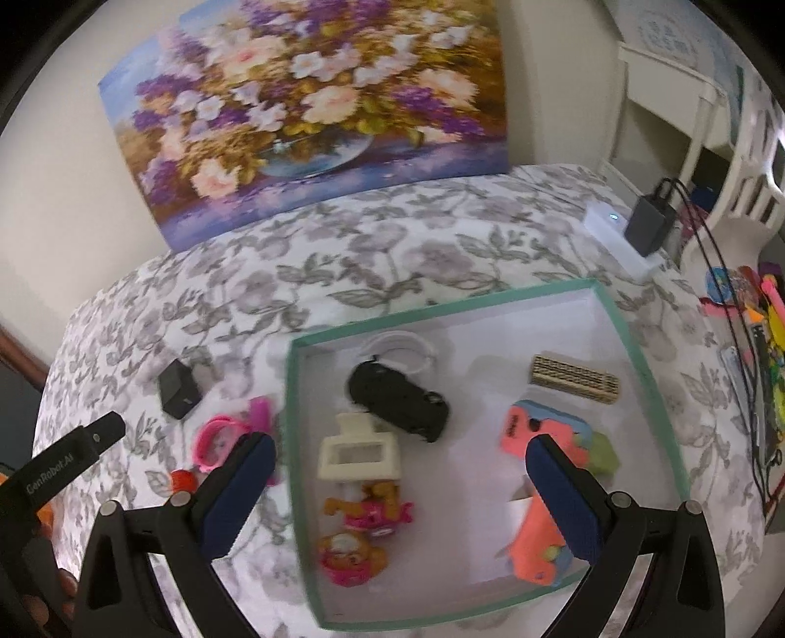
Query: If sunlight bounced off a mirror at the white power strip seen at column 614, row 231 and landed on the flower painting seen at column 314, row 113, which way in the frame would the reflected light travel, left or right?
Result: left
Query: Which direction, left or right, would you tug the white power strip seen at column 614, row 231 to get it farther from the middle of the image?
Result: right
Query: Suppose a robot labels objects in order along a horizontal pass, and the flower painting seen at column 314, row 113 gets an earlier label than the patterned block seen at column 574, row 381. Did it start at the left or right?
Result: left
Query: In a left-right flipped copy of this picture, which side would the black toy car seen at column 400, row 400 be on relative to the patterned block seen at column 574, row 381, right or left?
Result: right
